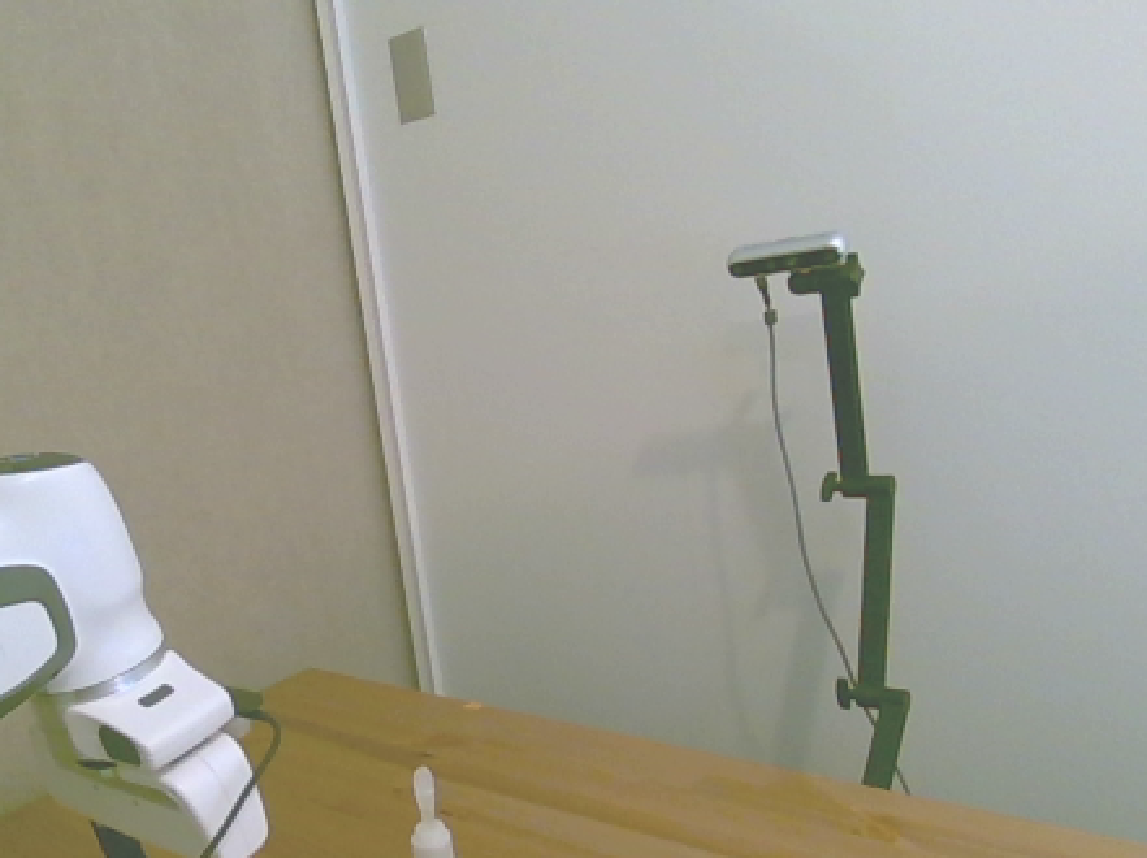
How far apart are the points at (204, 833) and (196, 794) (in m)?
0.027
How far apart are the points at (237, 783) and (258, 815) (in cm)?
2.6
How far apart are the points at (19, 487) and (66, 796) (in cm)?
25.2
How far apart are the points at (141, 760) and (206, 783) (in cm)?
3.9
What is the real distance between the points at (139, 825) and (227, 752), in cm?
9.8
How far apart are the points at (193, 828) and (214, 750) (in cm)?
5.0
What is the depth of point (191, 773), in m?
0.588
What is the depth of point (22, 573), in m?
0.543
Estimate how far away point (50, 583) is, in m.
0.552
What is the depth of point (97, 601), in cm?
58.6
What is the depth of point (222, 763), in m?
0.601
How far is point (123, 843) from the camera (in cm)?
70.7
